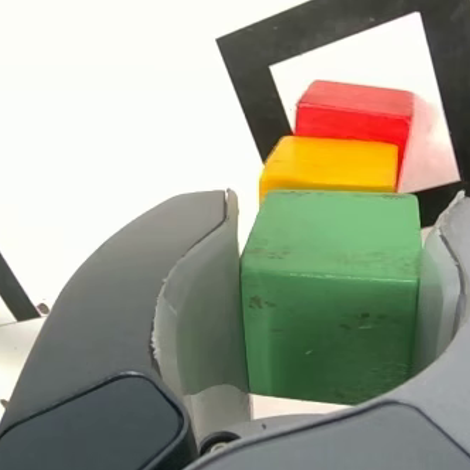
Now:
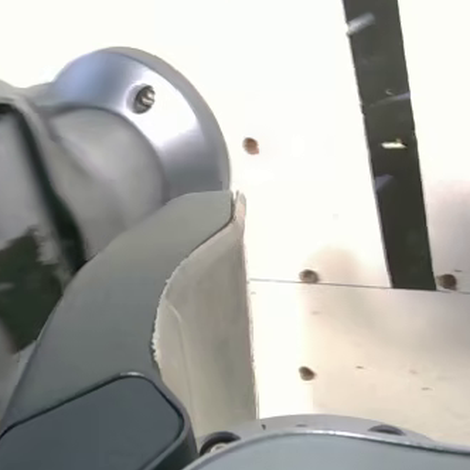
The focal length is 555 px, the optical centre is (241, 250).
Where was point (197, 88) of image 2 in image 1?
out of view
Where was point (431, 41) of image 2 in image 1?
out of view
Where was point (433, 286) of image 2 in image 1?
[38, 314]
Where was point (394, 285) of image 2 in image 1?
[17, 319]
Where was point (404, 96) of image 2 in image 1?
out of view
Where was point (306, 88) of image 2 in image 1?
out of view
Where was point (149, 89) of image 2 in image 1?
out of view
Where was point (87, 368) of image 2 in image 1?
on the gripper
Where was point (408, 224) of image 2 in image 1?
[2, 273]
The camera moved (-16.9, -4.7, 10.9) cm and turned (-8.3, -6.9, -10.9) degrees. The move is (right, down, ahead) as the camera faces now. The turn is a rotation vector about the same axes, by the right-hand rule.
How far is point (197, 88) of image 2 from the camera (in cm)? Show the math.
In image 1: out of view, so can't triangulate
Estimated depth: about 24.4 cm
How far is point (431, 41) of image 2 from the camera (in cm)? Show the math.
In image 1: out of view, so can't triangulate
Estimated depth: about 19.1 cm
